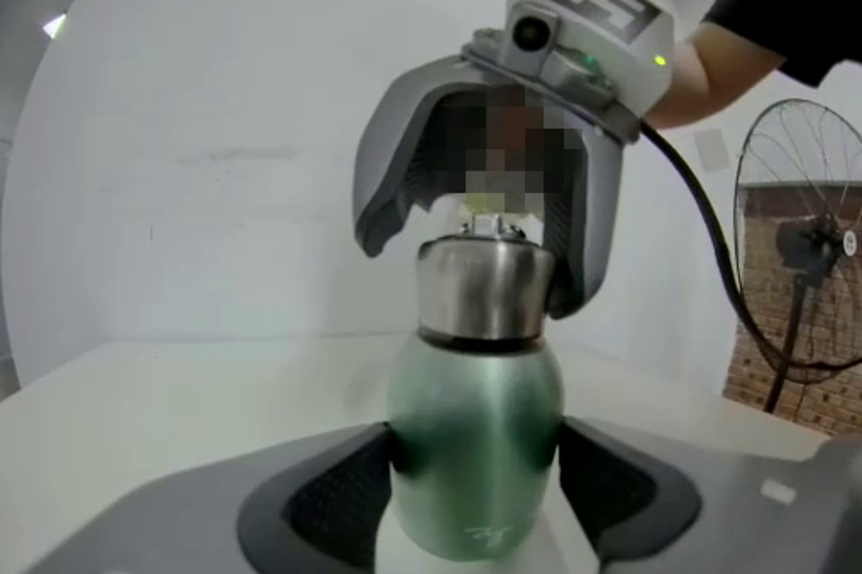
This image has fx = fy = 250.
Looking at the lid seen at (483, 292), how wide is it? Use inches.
About 2.0 in
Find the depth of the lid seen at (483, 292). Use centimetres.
About 8.7 cm
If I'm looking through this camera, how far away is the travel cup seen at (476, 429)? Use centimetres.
About 8.7 cm
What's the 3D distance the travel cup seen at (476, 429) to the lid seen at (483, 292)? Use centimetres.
About 5.0 cm
